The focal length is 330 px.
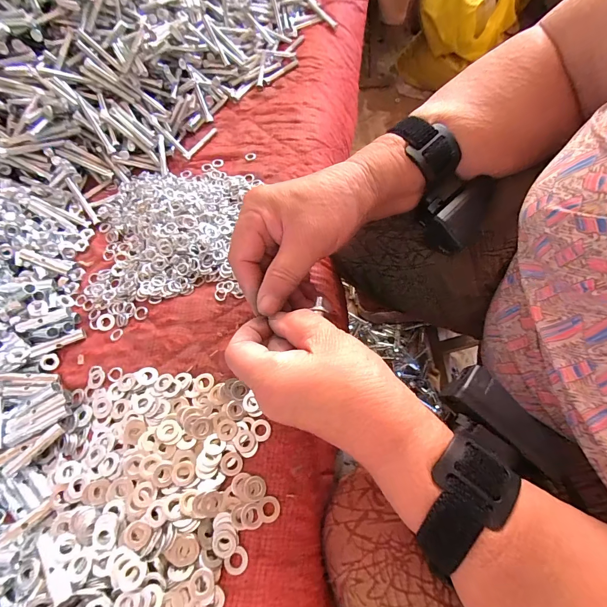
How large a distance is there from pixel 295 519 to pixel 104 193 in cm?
37.0

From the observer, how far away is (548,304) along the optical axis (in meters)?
0.22

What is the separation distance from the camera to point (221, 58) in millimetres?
427

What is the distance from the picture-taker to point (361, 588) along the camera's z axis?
198 millimetres

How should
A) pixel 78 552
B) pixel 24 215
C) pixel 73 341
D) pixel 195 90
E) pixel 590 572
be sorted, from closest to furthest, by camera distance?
pixel 590 572
pixel 78 552
pixel 73 341
pixel 24 215
pixel 195 90

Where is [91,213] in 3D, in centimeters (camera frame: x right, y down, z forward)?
(-22.4, -9.5, 35.3)

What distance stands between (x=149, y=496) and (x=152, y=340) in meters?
0.12

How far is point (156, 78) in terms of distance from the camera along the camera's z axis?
0.39 m

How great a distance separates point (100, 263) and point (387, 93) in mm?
998

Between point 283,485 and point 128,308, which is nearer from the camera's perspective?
point 283,485

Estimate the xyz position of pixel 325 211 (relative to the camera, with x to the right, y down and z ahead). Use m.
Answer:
(0.015, -0.062, 0.225)

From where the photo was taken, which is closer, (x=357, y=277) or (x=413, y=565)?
(x=413, y=565)

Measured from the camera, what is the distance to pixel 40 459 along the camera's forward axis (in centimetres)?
25.6

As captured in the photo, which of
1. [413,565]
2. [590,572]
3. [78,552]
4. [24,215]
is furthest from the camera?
[24,215]

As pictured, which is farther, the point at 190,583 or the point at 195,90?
the point at 195,90

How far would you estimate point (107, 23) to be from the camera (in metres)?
0.37

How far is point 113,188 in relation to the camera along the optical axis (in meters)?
0.37

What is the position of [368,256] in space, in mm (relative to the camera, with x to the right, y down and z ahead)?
(63, -46, 324)

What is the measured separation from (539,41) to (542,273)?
0.17 m

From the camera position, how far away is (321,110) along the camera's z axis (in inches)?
15.92

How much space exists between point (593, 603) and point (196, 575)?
0.21m

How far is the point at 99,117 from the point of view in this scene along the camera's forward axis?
0.36m

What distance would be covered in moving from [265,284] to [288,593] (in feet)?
0.66
